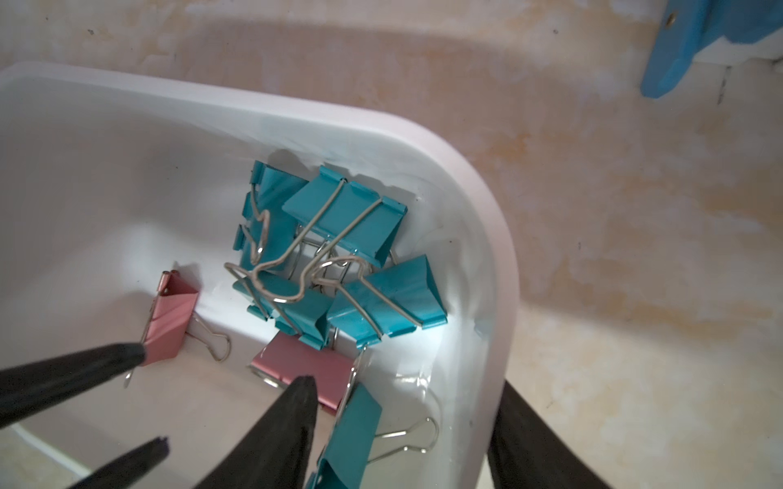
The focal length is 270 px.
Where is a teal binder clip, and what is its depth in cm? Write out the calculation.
Position in the image: (392, 301)
Edge pixels: (330, 307), (433, 278)
Size in the image = √((433 - 330)² + (307 - 278)²) = 107 px
Actual size ≈ 5.7 cm
Distance from the camera = focal length × actual size / size in the image = 270 × 5.7 / 107 = 14.4 cm
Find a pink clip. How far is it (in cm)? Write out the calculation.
Position in the image: (286, 360)
Edge pixels: (264, 348), (346, 388)
Size in the image = √((346 - 264)² + (388 - 348)²) = 91 px
Actual size ≈ 5.1 cm
Distance from the camera = focal length × actual size / size in the image = 270 × 5.1 / 91 = 15.1 cm
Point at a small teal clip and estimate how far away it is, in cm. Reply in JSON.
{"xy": [368, 240], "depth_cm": 14.2}
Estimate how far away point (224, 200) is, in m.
0.176
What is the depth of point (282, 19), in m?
0.162
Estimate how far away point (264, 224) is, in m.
0.152
